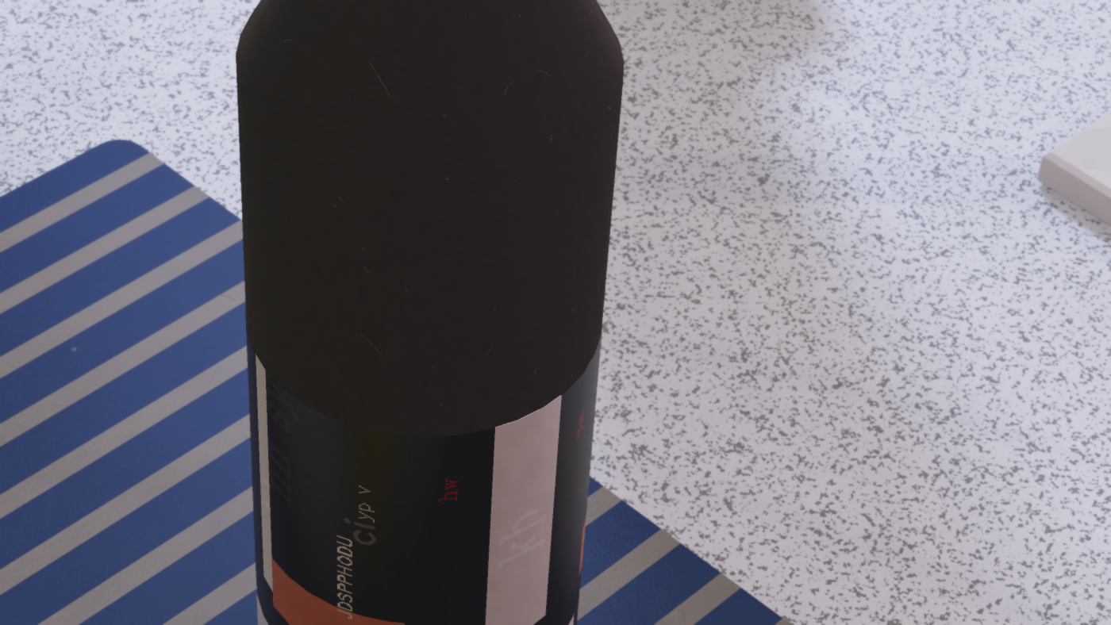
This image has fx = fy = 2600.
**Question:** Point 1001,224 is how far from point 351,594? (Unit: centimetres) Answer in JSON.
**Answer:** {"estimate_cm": 35.5}

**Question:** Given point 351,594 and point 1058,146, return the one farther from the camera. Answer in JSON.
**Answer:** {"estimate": "point 1058,146"}

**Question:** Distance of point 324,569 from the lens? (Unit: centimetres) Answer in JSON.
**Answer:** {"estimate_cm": 64.9}

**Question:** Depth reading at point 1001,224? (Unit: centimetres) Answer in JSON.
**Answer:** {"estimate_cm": 91.9}

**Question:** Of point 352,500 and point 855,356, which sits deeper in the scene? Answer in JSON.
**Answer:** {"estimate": "point 855,356"}

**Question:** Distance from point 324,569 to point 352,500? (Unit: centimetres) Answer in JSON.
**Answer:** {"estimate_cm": 3.0}

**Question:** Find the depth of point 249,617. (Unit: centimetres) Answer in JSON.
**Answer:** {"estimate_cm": 76.8}

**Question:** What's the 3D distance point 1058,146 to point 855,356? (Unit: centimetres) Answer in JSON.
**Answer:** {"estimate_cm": 12.8}

